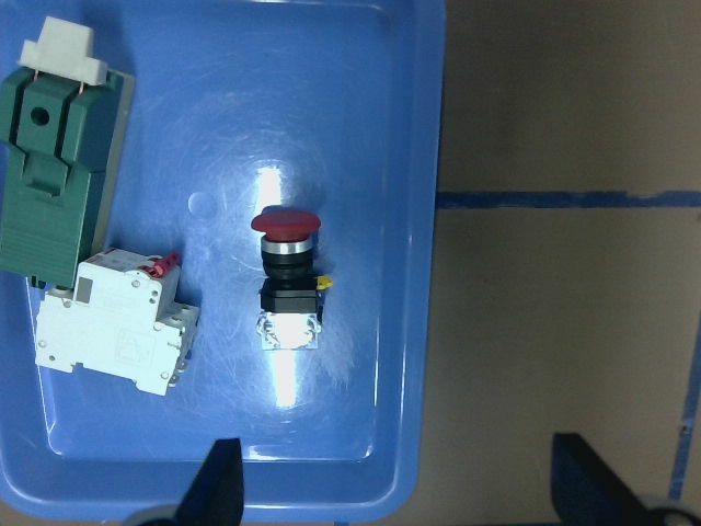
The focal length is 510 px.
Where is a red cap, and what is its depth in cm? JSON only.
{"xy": [283, 225], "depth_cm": 26.9}
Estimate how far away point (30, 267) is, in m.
0.27
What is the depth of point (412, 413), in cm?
30.6
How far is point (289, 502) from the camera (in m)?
0.32
